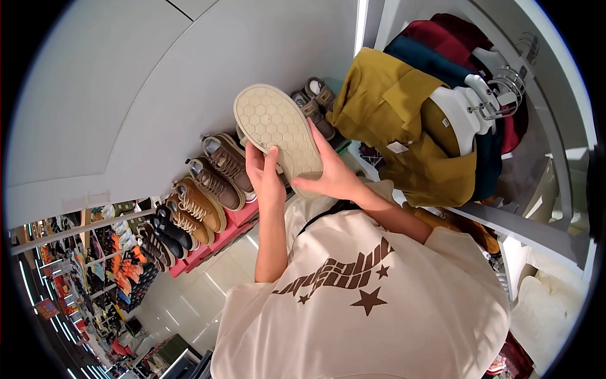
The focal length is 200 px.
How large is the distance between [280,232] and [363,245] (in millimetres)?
188

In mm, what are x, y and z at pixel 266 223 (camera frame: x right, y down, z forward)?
(-84, 62, 393)

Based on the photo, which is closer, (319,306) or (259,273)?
(319,306)

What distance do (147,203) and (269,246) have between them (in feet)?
2.716

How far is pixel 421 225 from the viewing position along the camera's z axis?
1.231 ft

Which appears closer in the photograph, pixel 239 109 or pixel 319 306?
pixel 319 306

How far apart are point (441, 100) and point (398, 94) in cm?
9.3

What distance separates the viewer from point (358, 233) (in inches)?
13.66

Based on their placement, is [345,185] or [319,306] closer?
[319,306]

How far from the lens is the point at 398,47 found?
28.4 centimetres

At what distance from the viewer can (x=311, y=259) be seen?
0.354m

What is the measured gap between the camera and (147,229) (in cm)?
75.2

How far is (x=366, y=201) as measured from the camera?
1.243ft

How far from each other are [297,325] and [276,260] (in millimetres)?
212

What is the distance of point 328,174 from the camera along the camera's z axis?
1.218 ft

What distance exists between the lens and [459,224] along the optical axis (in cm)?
77.2

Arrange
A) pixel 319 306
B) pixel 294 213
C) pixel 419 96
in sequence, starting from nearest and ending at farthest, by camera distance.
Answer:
pixel 319 306, pixel 419 96, pixel 294 213

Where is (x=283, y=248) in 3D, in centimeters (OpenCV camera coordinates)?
(-5.6, 12.8, 44.0)

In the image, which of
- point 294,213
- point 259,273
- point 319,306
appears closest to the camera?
point 319,306

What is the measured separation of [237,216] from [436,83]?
74.3 cm

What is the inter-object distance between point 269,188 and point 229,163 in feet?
1.106

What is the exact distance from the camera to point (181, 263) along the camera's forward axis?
82.3 cm

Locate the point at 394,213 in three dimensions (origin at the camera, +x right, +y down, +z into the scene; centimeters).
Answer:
(18.3, 4.3, 37.8)
